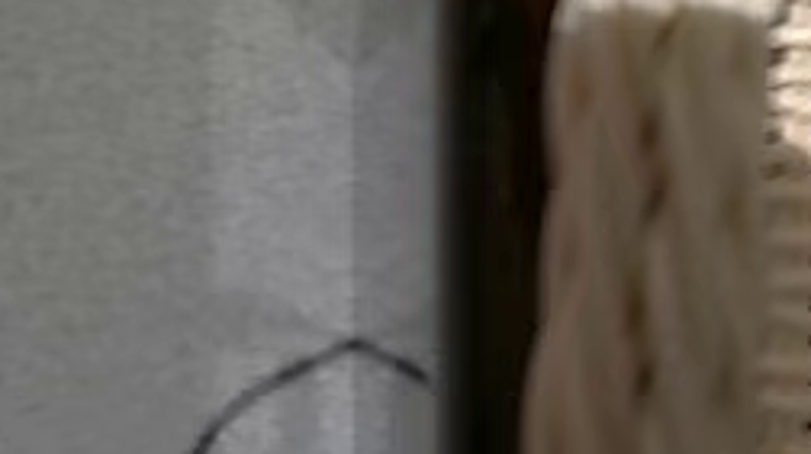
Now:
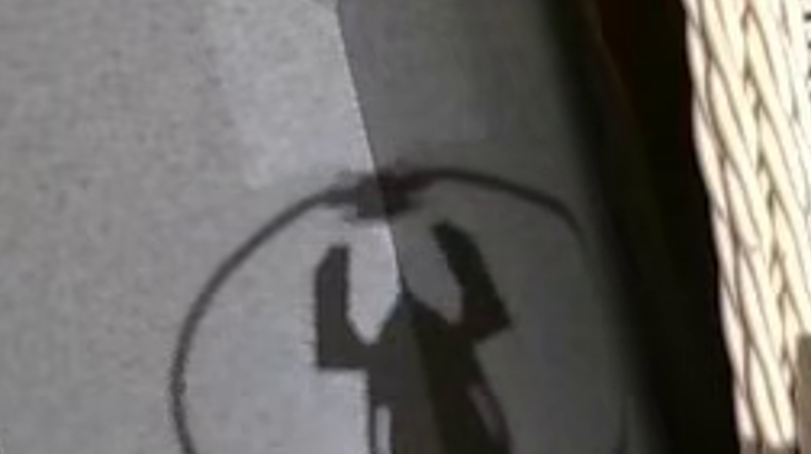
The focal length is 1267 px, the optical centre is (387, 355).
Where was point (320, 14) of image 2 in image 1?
[335, 70]
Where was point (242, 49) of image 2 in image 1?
[243, 91]
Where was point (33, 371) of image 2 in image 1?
out of view
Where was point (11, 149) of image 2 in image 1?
out of view
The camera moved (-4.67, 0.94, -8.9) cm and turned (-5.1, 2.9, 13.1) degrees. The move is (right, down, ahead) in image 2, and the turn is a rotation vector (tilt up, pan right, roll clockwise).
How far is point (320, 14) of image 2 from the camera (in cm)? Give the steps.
Match in image 1: (335, 70)
Lens distortion: small
With the camera's turn undone = (335, 70) rotated by (5.1, -2.9, -13.1) degrees = (191, -25)
Parallax in x = 191 - 320 = -129 px
Pixels from centre = 191 - 387 = -196 px
Depth = (focal length * move right - pixels from centre * move ahead) / parallax = (1267 * (-4.67) - (-196) * (-8.9)) / (-129) = (-5916.89 - 1744.4) / (-129) = -7661.29 / (-129) = 59.4 cm
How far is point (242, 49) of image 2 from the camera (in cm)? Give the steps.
Match in image 1: (243, 91)
Lens distortion: small
With the camera's turn undone = (243, 91) rotated by (5.1, -2.9, -13.1) degrees = (103, 18)
Parallax in x = 103 - 242 = -139 px
Pixels from centre = 103 - 387 = -284 px
Depth = (focal length * move right - pixels from centre * move ahead) / parallax = (1267 * (-4.67) - (-284) * (-8.9)) / (-139) = (-5916.89 - 2527.6) / (-139) = -8444.49 / (-139) = 60.8 cm
